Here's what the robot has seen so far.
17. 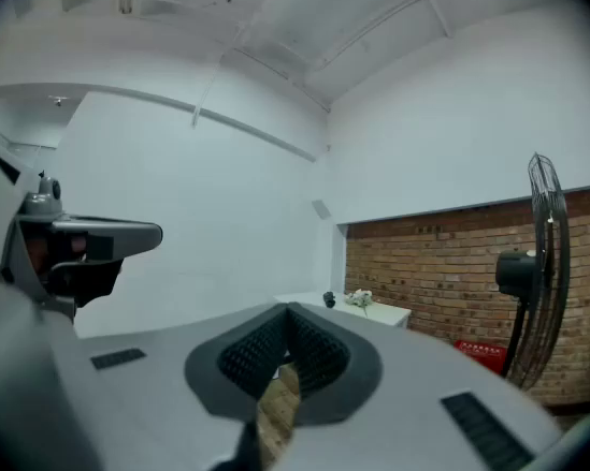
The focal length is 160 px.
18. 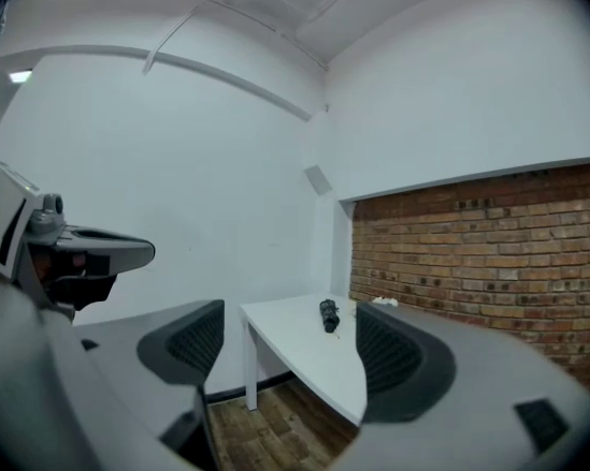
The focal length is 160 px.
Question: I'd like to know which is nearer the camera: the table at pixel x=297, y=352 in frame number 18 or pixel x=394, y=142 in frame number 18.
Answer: the table at pixel x=297, y=352 in frame number 18

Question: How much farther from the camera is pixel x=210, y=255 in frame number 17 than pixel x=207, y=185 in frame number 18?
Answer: 1.0 feet

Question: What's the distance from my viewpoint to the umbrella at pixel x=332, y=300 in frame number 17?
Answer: 3.5 feet

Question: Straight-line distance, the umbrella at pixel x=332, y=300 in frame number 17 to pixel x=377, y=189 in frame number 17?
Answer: 3.2 feet

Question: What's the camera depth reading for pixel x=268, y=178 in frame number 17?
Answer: 4.5 feet

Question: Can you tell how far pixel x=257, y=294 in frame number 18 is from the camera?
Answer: 3.1 feet

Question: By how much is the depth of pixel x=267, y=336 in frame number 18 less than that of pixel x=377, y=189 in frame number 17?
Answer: 2.5 feet

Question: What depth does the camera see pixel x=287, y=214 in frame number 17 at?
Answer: 4.9 feet

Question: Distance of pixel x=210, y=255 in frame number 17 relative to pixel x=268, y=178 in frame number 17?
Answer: 2.7 feet

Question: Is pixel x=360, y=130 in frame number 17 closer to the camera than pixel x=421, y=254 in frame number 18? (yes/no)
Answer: no

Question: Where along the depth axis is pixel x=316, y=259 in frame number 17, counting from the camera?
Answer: 5.5 feet

